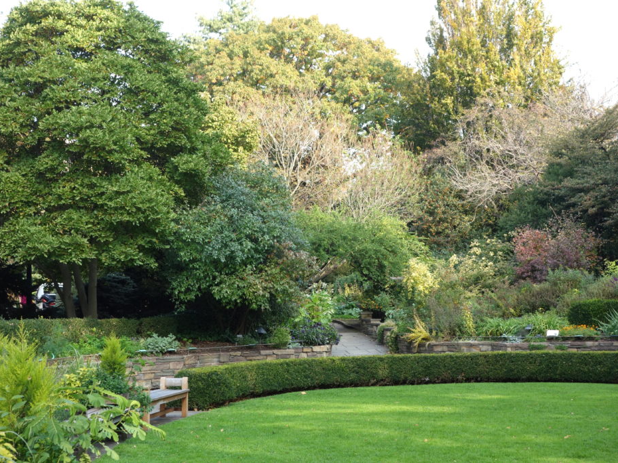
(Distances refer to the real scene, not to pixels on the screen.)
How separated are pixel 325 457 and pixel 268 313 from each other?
28.9ft

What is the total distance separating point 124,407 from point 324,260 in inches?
603

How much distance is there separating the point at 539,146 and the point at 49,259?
17394 millimetres

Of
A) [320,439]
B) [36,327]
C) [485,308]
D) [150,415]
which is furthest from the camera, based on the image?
[485,308]

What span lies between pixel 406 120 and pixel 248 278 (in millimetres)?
18838

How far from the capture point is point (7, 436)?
173 inches

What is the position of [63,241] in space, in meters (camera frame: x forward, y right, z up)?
(13.58, -5.03, -0.21)

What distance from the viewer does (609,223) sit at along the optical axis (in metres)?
18.4

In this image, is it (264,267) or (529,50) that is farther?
(529,50)

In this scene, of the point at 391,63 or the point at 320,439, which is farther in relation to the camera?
the point at 391,63

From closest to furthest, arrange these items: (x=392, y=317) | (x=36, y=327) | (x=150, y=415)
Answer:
(x=150, y=415), (x=36, y=327), (x=392, y=317)

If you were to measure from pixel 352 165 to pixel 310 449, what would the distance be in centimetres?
1953

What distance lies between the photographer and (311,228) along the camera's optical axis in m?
19.9

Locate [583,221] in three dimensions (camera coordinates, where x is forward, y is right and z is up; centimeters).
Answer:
(2003, 818, 30)

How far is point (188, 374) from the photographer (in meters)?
10.2

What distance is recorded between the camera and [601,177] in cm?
1913

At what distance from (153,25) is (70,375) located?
12.0 m

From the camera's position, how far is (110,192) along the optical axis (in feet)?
45.6

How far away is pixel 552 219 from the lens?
2061cm

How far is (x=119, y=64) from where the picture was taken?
14.9 metres

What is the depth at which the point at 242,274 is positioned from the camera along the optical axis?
556 inches

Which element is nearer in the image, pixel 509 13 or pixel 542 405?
pixel 542 405

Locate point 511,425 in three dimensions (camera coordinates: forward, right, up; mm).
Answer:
(7899, 2384, -2289)
